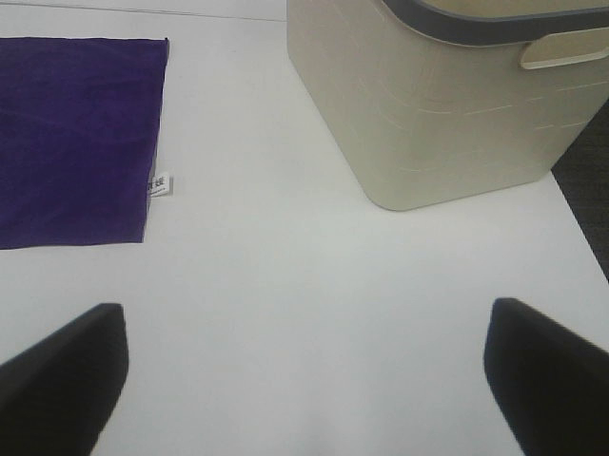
What is the distance that the fingertips are from the small white tag near <159, 185>, in centimetres? Format: JSON
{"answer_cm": 37.2}
